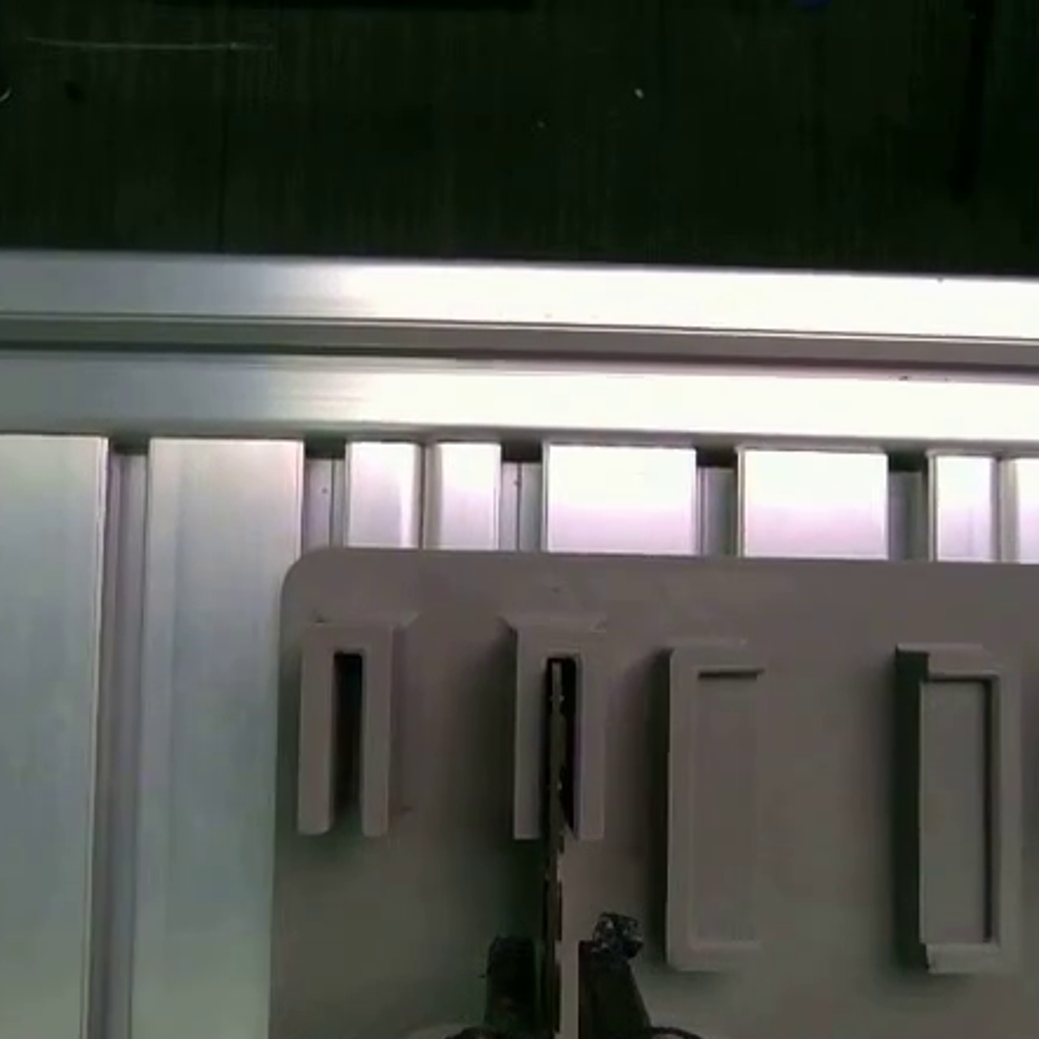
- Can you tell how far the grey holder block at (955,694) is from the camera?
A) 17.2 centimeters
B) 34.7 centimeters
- A
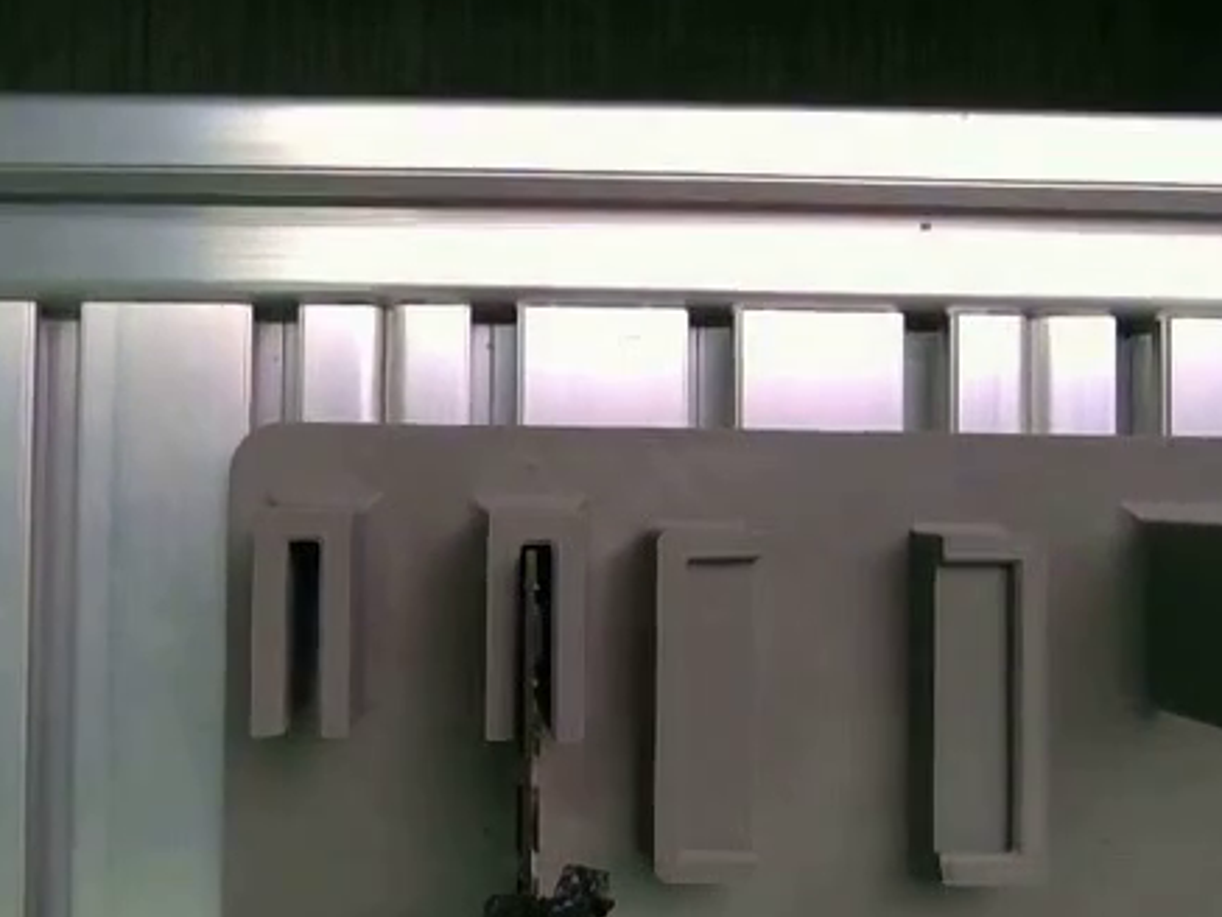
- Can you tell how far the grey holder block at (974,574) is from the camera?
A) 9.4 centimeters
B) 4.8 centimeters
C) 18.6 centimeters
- C
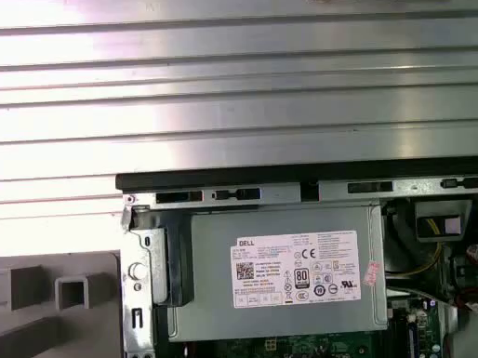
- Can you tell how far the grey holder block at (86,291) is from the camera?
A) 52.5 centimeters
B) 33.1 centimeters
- B
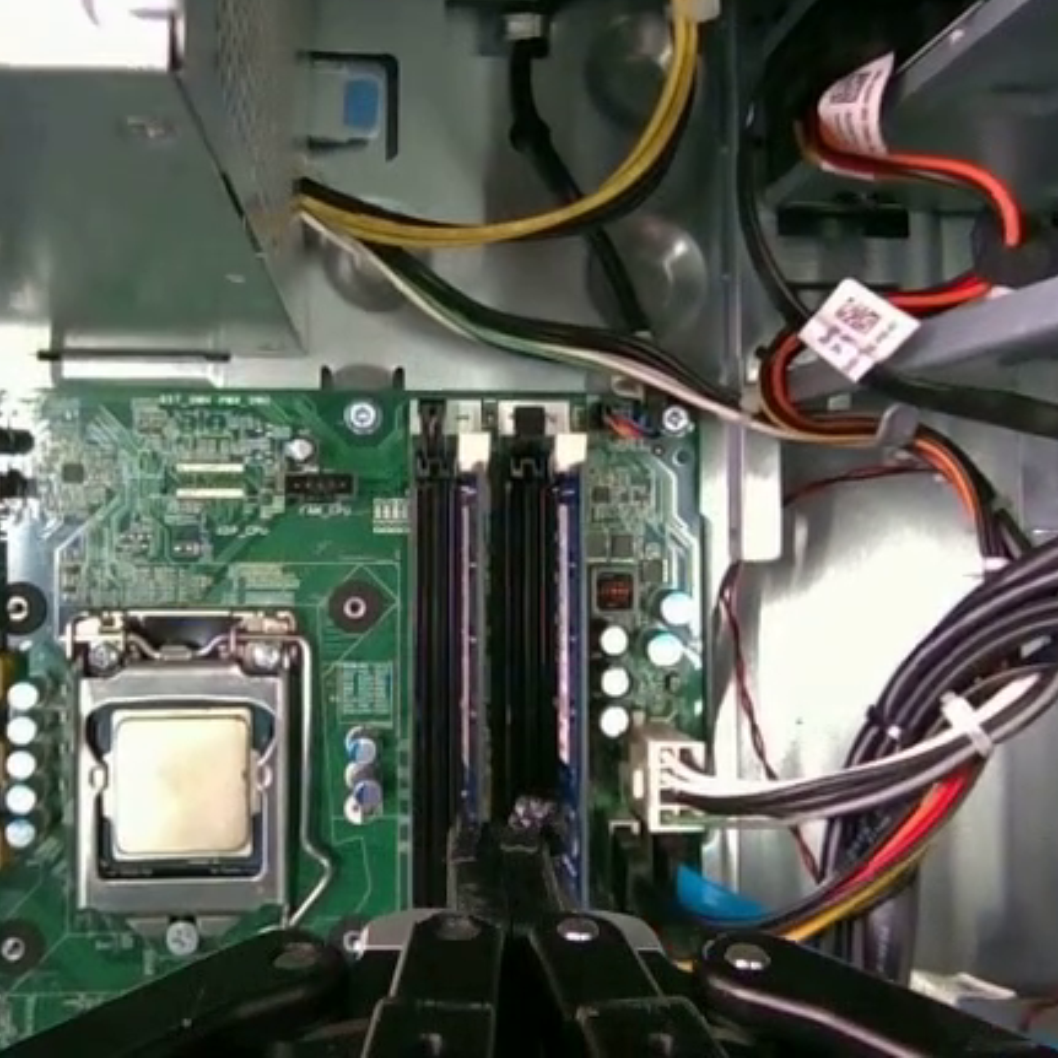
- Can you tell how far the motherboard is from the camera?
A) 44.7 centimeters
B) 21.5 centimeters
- B
